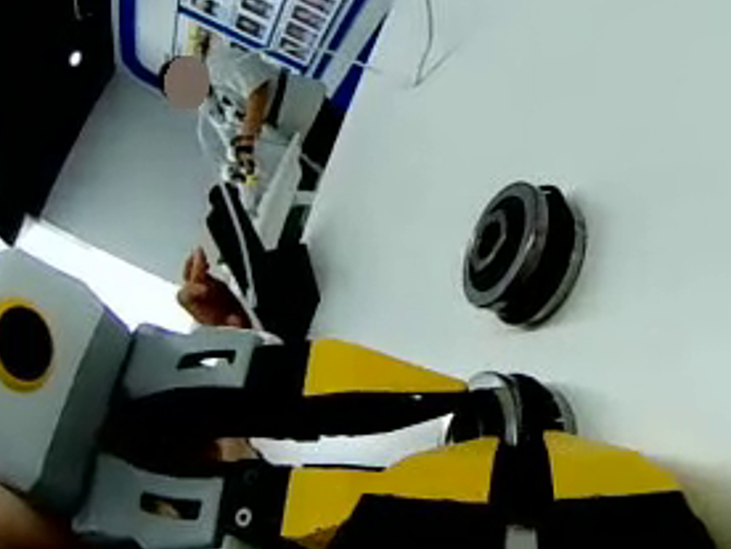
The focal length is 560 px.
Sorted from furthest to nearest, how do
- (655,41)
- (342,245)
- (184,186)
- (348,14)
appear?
(184,186) > (348,14) > (342,245) > (655,41)

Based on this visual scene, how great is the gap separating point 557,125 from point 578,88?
16mm

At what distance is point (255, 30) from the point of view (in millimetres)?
3415

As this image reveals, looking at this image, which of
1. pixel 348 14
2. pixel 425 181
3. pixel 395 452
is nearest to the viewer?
pixel 395 452

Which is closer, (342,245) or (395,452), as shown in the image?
(395,452)

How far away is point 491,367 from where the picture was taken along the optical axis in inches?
7.29

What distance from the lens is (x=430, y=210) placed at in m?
0.300

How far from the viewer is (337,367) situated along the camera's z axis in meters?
0.160

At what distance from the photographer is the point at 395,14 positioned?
79.0 centimetres

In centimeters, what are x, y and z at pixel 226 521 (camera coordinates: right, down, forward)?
(-4.2, 6.8, 14.3)

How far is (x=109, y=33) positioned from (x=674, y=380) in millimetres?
4846

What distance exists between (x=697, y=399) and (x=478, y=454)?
0.047 m

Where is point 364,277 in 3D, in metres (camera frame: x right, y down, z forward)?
(-0.001, 0.002, 0.384)

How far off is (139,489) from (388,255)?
0.729 ft

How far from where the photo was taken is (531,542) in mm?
134

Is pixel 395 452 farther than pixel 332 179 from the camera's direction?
No

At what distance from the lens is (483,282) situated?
170 millimetres

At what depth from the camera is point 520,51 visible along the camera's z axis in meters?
0.258

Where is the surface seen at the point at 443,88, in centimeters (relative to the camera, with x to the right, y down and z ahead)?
(5.2, -12.8, 37.0)

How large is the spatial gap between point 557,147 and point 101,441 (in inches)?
7.69

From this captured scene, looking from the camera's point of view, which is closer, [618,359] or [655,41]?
[618,359]

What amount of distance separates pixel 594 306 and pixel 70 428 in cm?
16.5

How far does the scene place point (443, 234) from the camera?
0.268 meters
